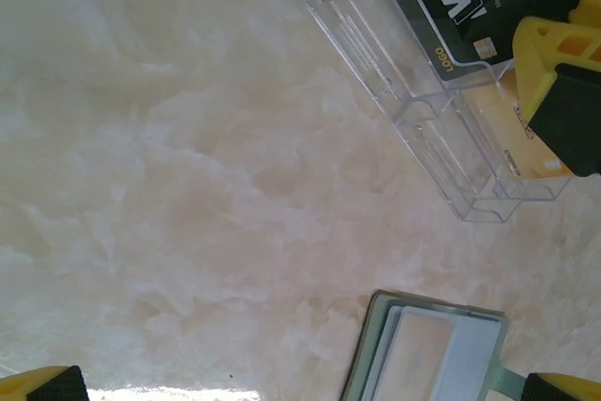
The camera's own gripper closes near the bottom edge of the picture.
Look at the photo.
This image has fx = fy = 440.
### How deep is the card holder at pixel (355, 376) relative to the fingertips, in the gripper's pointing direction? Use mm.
142 mm from the fingertips.

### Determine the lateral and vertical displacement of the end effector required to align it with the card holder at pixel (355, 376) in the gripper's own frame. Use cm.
The gripper should go 3.3 cm right and 13.5 cm down.

